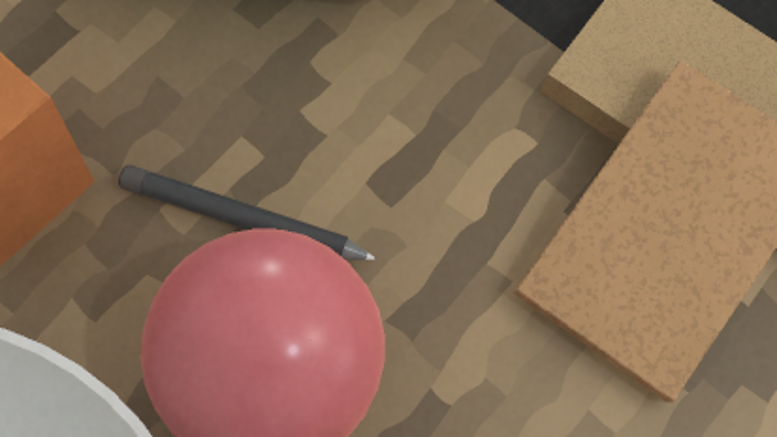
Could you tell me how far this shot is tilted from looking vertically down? about 21°
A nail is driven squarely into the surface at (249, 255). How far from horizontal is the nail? about 55°
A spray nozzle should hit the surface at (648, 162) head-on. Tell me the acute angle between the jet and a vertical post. about 10°
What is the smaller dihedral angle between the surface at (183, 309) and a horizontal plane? about 37°
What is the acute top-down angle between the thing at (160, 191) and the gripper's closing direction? about 19°
